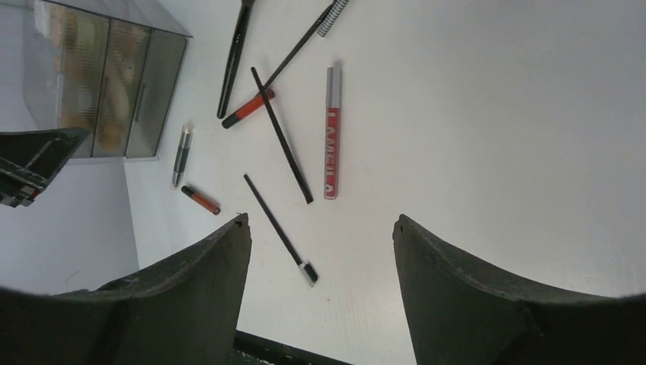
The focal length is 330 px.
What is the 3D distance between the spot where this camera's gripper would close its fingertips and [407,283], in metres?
0.047

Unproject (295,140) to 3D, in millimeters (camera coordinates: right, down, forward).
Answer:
(-34, -49, 378)

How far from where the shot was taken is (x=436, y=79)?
0.873 ft

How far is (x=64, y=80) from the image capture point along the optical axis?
442mm

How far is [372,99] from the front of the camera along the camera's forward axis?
30.7 centimetres

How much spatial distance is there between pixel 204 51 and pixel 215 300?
478 millimetres

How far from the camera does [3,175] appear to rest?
12.61 inches

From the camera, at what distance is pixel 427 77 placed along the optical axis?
0.270m

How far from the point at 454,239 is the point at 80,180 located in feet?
2.686

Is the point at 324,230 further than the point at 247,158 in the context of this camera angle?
No

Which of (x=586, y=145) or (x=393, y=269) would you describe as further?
(x=393, y=269)

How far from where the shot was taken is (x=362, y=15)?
1.003 ft

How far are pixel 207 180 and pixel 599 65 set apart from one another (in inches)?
18.89

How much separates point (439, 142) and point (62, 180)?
81.2 centimetres

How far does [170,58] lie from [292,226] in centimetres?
34.0

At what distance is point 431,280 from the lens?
3.83 inches

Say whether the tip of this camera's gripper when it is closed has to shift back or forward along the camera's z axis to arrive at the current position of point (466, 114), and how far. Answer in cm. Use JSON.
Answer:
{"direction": "forward", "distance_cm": 10.4}

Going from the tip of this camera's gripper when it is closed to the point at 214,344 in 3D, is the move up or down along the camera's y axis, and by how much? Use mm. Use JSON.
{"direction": "down", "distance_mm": 32}

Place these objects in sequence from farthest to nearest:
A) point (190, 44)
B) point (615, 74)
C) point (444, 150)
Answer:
point (190, 44) → point (444, 150) → point (615, 74)

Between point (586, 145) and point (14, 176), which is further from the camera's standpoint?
point (14, 176)

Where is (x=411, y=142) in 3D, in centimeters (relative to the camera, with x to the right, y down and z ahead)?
(7.4, -3.5, 28.5)

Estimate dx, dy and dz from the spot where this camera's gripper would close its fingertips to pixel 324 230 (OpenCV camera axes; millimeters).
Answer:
(1, 36, 212)

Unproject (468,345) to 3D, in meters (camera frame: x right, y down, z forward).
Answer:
(0.032, 0.037, 0.073)

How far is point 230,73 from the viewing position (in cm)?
43.7

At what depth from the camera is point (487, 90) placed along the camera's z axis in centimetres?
24.2

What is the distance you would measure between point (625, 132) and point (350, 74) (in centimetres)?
21.5

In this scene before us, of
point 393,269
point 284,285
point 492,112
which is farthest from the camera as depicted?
point 284,285
